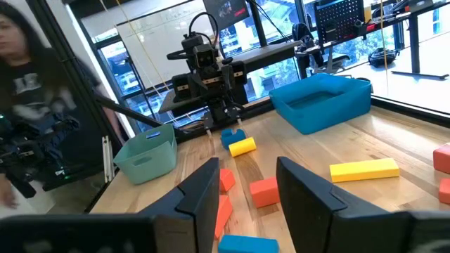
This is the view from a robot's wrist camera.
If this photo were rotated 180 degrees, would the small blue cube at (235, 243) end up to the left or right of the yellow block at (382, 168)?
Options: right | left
right
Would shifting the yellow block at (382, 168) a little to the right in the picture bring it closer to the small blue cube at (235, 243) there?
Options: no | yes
no
